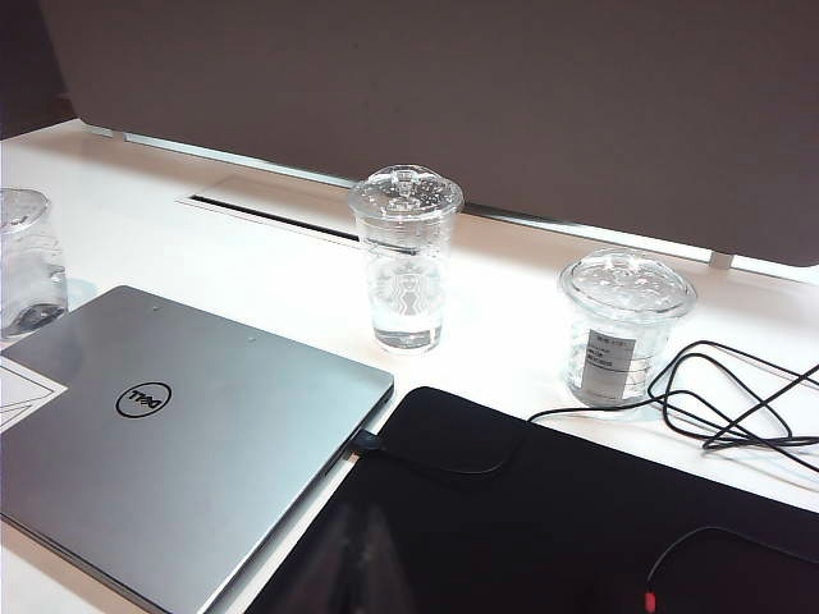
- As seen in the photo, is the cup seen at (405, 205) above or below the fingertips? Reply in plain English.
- In the photo, the cup seen at (405, 205) is above the fingertips.
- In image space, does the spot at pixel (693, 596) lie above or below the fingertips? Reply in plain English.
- The spot at pixel (693, 596) appears below the fingertips in the image.
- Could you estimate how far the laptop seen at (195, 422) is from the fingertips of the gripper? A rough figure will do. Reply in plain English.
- I'd put it at 38 centimetres.
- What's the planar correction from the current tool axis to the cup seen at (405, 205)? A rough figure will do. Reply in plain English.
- Move 1 centimetre left and 9 centimetres down.
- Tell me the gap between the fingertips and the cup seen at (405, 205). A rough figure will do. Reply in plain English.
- Estimated at 39 centimetres.
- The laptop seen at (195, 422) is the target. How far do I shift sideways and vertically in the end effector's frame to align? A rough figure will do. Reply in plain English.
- Move 16 centimetres left and 22 centimetres down.
